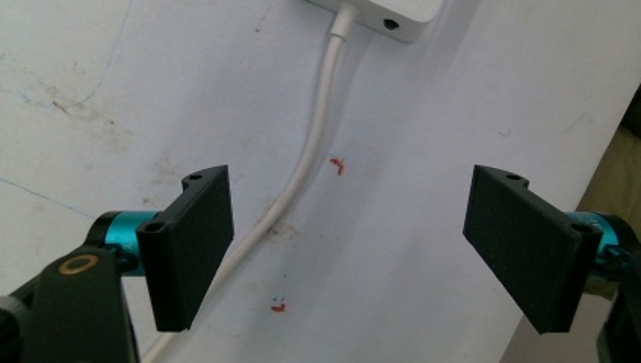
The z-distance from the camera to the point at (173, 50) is 195 mm.
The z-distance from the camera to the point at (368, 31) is 193 mm.
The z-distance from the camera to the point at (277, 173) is 200 mm.
